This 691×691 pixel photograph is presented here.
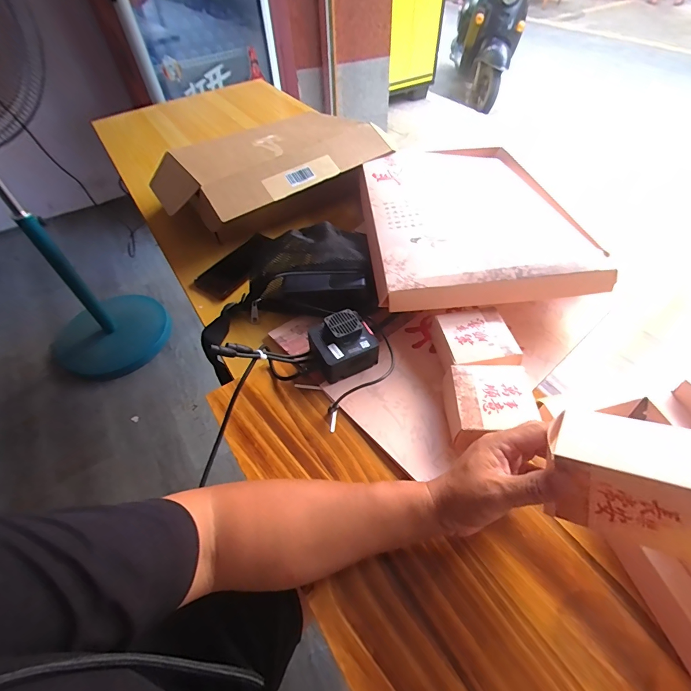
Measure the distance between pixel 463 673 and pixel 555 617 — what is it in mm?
97

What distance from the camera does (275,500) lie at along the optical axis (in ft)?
1.09

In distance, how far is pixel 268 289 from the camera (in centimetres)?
56.5

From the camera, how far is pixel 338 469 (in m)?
0.43

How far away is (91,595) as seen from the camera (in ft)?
0.76

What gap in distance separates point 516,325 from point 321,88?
2.22m

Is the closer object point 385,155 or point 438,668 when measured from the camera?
point 438,668

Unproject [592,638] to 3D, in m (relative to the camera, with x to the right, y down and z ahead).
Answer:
(0.216, 0.256, 0.322)

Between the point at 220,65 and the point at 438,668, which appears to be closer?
the point at 438,668

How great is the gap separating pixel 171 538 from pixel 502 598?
11.76 inches

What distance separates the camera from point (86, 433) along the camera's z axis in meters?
1.41

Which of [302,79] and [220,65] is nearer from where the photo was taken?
[220,65]

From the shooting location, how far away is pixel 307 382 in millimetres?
495

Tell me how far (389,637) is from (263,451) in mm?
225

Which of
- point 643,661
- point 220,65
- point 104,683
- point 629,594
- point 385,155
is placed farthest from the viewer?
point 220,65

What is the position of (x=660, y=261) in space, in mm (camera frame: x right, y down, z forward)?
(1692, -452, 1974)

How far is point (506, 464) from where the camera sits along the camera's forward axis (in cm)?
31.8

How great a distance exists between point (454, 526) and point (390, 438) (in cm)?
13.6

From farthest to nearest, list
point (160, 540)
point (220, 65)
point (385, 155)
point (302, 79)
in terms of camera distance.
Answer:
point (302, 79) > point (220, 65) > point (385, 155) > point (160, 540)

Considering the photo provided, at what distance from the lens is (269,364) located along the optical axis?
51.0 cm

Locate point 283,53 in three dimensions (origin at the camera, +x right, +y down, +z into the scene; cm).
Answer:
(-35.9, -168.6, 212.4)

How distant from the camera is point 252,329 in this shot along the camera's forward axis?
58.7 centimetres

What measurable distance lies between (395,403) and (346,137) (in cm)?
53.0
